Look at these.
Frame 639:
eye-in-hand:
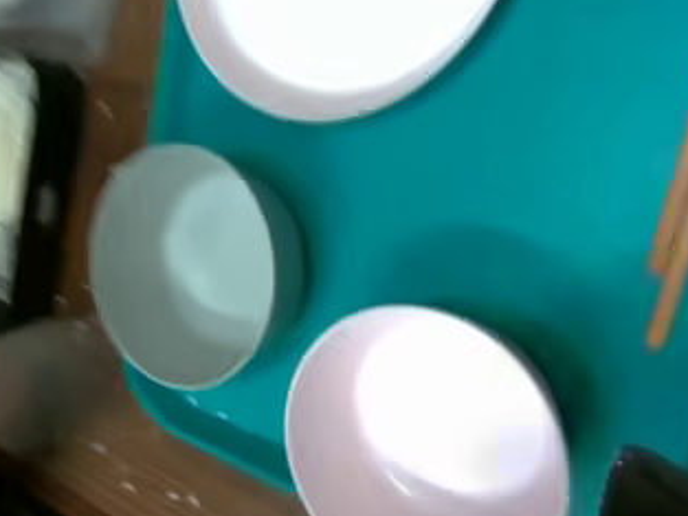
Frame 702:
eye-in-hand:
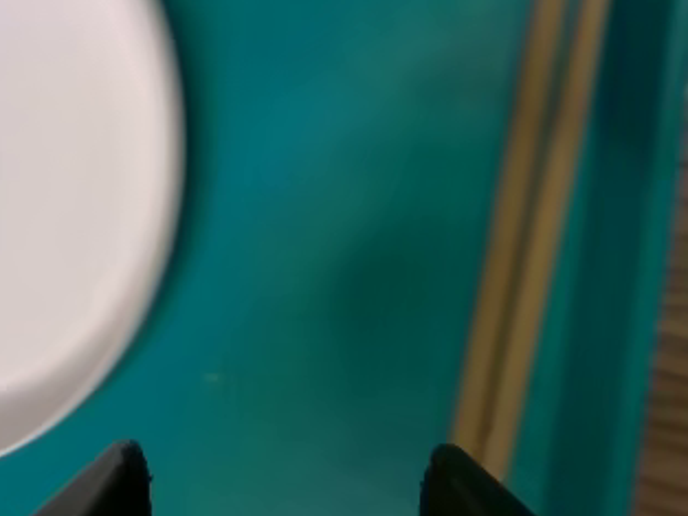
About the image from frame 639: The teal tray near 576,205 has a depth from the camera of 0.301 m.
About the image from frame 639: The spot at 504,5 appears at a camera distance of 0.307 m.
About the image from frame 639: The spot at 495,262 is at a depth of 0.318 m.
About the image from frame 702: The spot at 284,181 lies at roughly 0.185 m from the camera.
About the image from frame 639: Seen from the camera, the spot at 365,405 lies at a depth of 0.333 m.
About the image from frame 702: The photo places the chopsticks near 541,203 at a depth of 0.174 m.
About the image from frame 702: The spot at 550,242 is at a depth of 0.175 m.
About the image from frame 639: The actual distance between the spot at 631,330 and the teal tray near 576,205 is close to 0.054 m.
